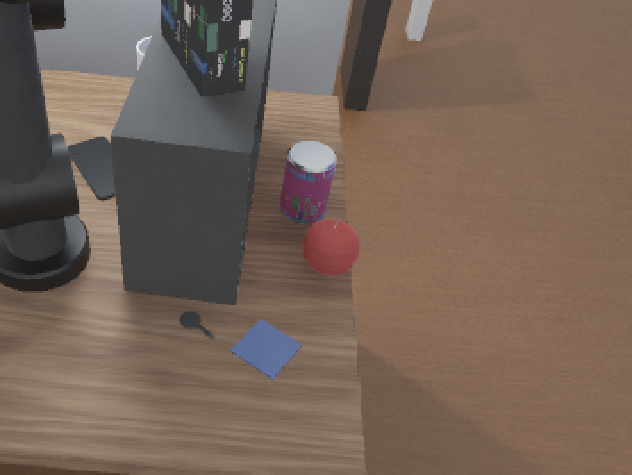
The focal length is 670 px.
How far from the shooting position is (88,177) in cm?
103.7

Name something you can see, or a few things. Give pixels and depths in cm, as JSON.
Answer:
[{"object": "tile", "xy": [266, 349], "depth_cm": 86.5}, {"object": "can", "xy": [307, 181], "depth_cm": 98.0}, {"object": "phone", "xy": [95, 165], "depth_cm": 106.1}]

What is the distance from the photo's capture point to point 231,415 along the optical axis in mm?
793

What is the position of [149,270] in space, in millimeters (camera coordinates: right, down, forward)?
(-219, 44, 868)

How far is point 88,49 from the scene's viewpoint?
139.4 cm

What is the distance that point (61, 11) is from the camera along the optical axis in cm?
72.4

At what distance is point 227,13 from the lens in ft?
2.395

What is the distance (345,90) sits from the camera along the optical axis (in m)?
2.739

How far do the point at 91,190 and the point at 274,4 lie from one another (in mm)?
394

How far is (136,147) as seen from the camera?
72.7 cm

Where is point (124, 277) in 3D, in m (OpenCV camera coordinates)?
(-0.257, 0.054, 0.880)

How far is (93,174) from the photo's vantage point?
3.429 feet

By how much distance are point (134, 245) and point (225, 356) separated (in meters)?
0.183

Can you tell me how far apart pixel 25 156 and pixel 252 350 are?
1.202 feet

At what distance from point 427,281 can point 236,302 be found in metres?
1.308
